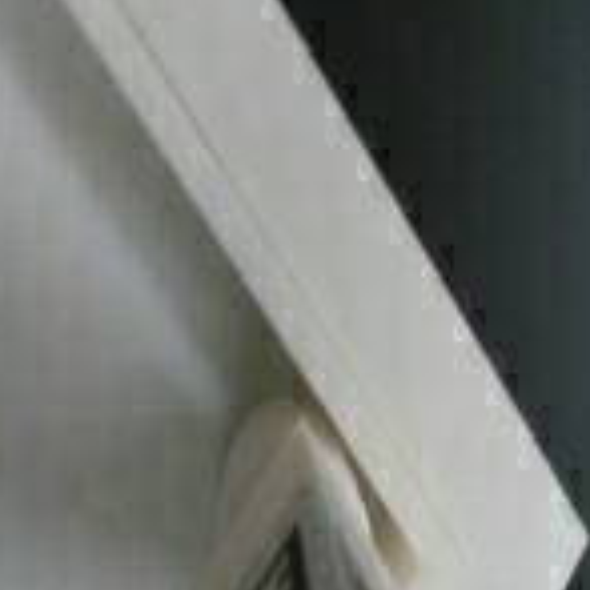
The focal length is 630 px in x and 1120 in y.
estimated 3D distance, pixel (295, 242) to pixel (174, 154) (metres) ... 0.024
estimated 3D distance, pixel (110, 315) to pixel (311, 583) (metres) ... 0.076
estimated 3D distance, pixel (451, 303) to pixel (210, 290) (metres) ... 0.055
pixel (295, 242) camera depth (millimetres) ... 122
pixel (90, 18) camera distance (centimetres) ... 11.5
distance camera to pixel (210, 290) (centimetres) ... 14.8
